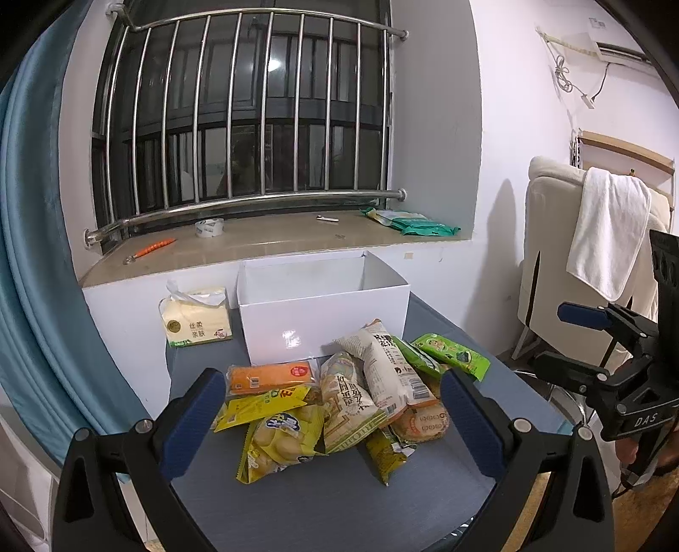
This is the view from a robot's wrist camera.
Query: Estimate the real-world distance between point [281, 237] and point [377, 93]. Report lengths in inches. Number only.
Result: 34.6
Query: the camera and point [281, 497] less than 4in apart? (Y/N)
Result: N
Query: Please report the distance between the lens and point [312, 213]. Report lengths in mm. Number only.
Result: 1051
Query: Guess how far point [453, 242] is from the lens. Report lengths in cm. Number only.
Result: 76.2
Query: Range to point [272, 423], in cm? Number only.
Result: 24.7
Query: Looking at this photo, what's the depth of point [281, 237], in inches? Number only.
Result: 28.1
